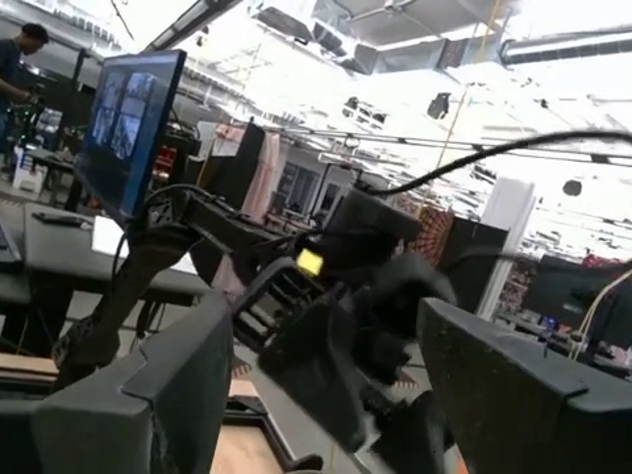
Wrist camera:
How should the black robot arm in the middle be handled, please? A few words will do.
Keep clear while it's moving.
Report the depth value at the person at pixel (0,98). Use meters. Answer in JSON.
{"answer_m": 3.47}
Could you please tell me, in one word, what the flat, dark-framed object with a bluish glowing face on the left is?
Monitor
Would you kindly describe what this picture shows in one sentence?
A tilted view of a busy, brightly lit workshop, with black robotic equipment in front, a screen and desks on the left, and someone standing in the background.
